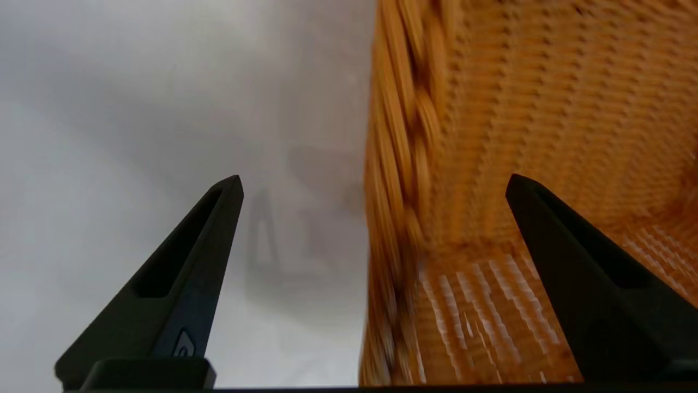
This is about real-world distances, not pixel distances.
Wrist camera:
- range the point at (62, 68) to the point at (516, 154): 0.20 m
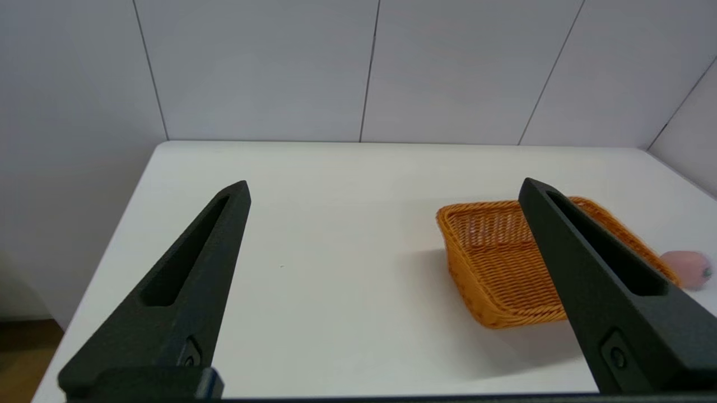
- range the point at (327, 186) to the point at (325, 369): 0.33 m
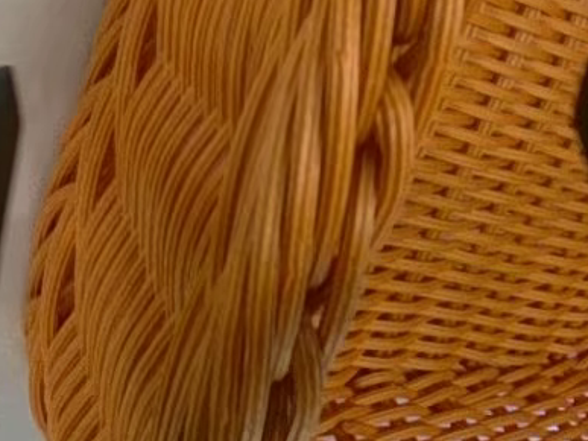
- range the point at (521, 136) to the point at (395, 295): 0.05 m
